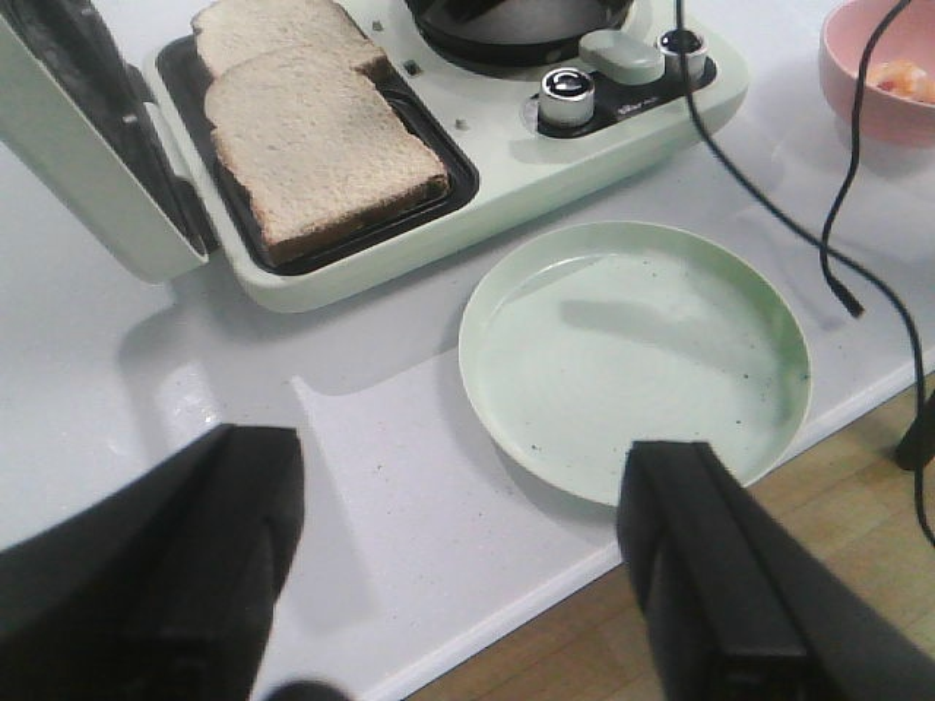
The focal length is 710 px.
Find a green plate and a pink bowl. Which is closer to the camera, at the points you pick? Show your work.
Green plate: pixel (611, 335), depth ~ 41.2 cm
Pink bowl: pixel (891, 117), depth ~ 45.5 cm
Compare the depths: 41.2 < 45.5
Closer to the camera: green plate
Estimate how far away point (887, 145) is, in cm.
50.2
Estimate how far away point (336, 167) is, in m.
0.394
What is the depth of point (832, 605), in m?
0.076
